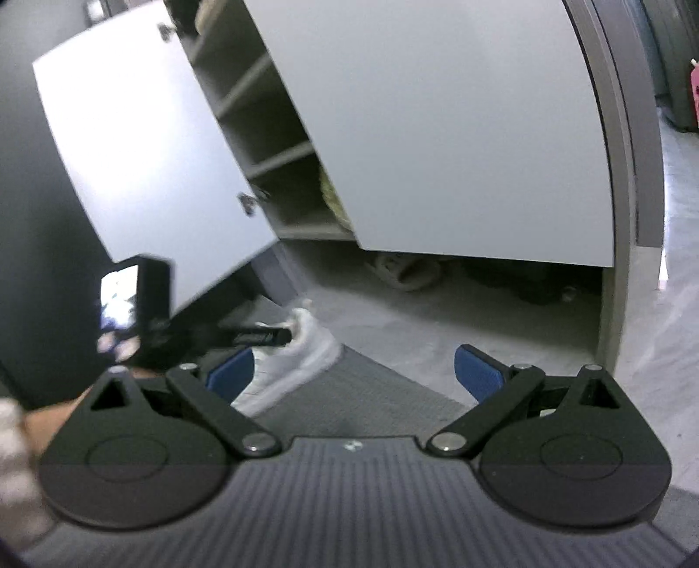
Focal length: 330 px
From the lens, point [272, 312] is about 80.5 cm away.
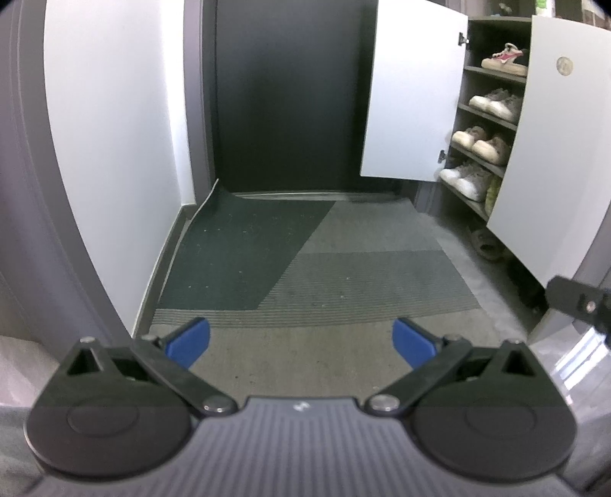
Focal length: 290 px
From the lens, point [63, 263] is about 34.1 cm away.
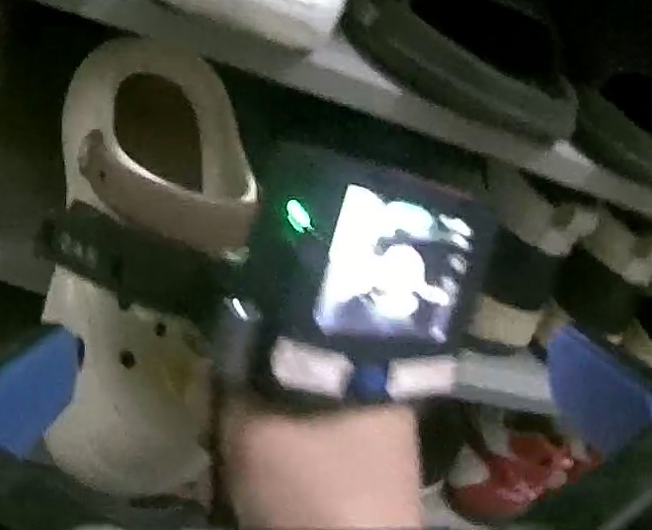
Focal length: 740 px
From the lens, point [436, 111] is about 35.8 cm away.
